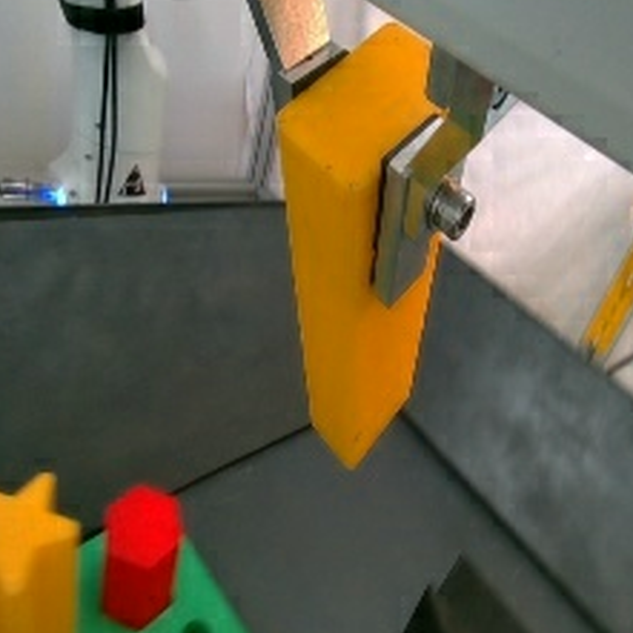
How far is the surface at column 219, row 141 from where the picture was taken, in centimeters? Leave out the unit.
106.5
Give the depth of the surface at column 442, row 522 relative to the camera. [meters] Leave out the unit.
0.531
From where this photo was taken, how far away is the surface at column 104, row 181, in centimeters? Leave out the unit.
56.3
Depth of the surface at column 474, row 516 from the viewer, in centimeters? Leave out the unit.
55.4
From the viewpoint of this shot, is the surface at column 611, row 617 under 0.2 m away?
no
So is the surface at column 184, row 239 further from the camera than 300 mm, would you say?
yes
